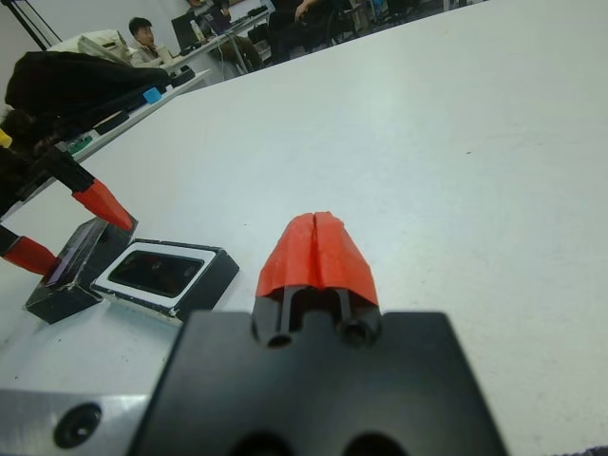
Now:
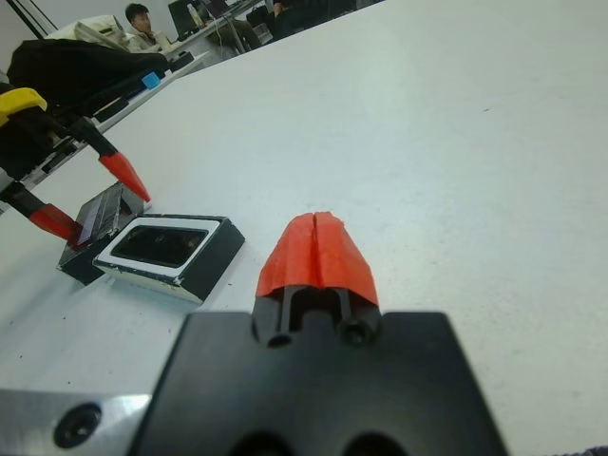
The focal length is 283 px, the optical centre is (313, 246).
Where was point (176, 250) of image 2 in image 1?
[172, 279]
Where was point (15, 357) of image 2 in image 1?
[10, 378]
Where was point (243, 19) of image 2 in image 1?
[245, 36]
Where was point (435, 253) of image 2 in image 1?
[418, 293]
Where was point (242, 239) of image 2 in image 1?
[237, 269]
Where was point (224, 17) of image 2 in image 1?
[226, 34]
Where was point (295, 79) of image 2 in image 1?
[293, 105]
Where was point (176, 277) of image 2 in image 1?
[171, 308]
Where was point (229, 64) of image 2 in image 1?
[229, 84]
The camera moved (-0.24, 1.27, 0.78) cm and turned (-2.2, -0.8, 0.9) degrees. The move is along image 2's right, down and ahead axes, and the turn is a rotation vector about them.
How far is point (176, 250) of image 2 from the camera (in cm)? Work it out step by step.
In image 1: (172, 279)
Lens distortion: small
Without the rotation = (172, 279) rotated by (2.2, 0.8, -0.9) degrees = (178, 270)
Parallax in y = 270 − 250 = 20 px
Pixels from centre = 270 − 246 = 24 px
Depth = (focal length × move down − pixels from centre × move ahead) / parallax = (283 × 1.27 − 24 × 0.78) / 20 = (359.41 − 18.72) / 20 = 340.69 / 20 = 17.0 cm
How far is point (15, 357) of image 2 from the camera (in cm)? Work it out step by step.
In image 1: (10, 378)
Lens distortion: too large to triangulate
Depth ≈ 19.8 cm
